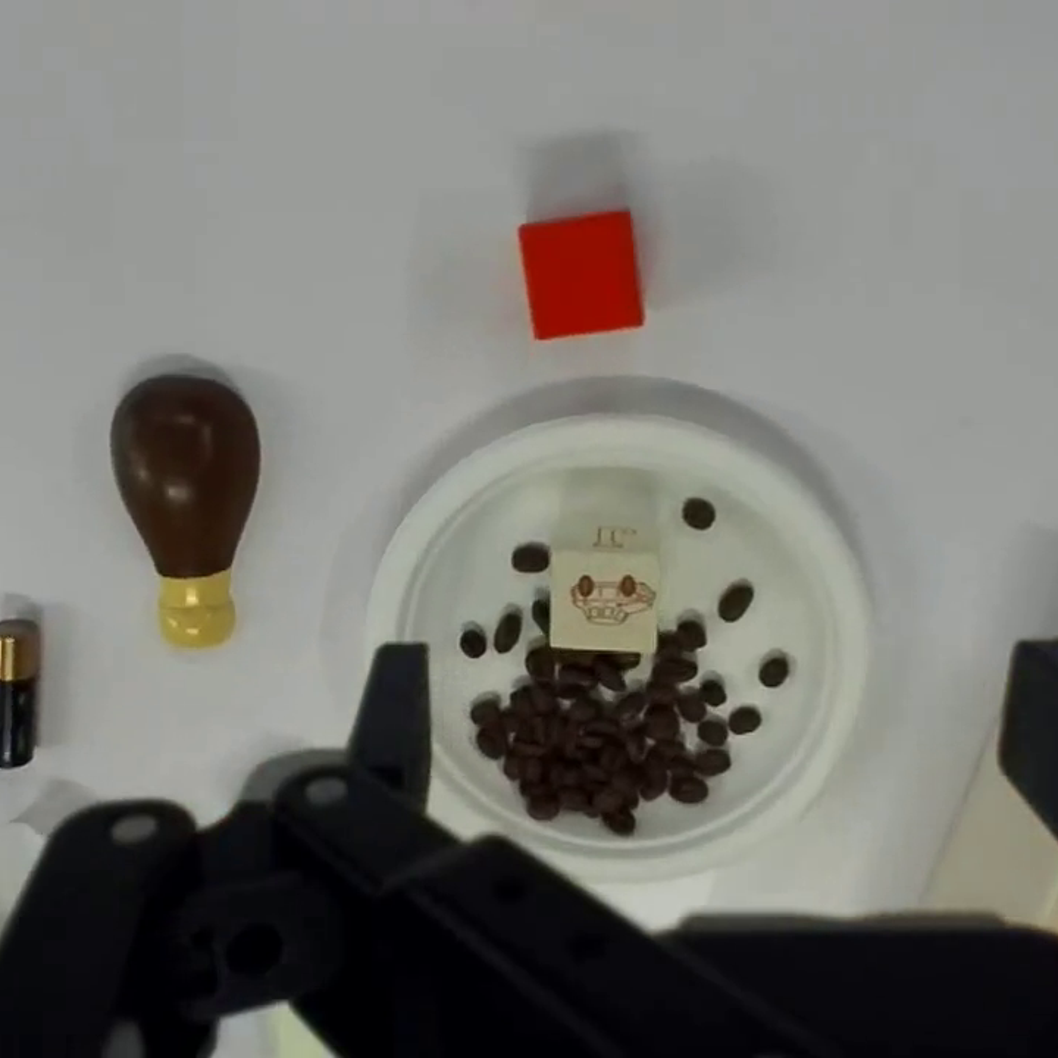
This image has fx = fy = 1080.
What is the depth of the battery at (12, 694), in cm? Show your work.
True size: about 5.3 cm
Endpoints: (12, 767), (14, 604)
Size in pixels = sqrt((14 - 12)^2 + (767 - 604)^2) = 163 px
Depth = focal length * true size / size in pixels = 1080 * 5.3 / 163 = 35.1 cm
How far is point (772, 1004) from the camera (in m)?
0.079
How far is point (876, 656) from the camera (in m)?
0.327
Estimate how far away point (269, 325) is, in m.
0.314
